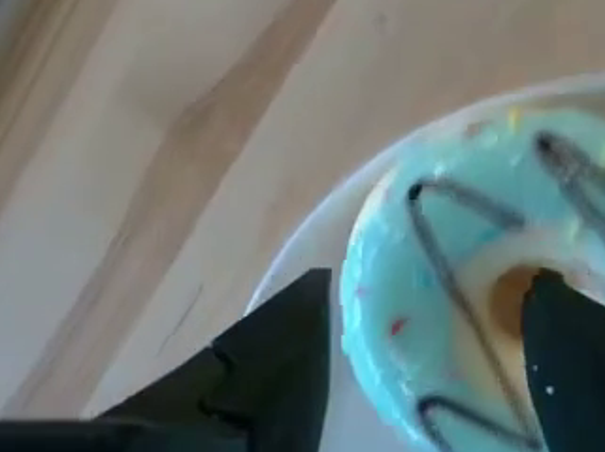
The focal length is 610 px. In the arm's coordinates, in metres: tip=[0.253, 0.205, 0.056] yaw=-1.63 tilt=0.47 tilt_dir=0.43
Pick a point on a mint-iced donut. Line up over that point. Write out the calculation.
Mint-iced donut: at (602, 230)
Where the gripper would land: (438, 304)
Error right in the image ≈ 0.027 m
Error up in the image ≈ 0.013 m
Image right, in the arm's axes = (cos(yaw), sin(yaw)) = (cos(-1.63), sin(-1.63)) = (-0.059, -0.998)
Image up, in the arm's axes = (-sin(yaw), cos(yaw)) = (0.998, -0.059)
Move = error right · image right + error up · image up = 0.027 · (-0.059, -0.998) + 0.013 · (0.998, -0.059) = (0.011, -0.028) m
Goal = tip + move = (0.253, 0.205) + (0.011, -0.028) = (0.264, 0.177) m
Distance to move = √(0.011² + (-0.028)²) = 0.030 m
Lined up before moving (within 0.02 m)? 0.030 ≥ 0.02, so no
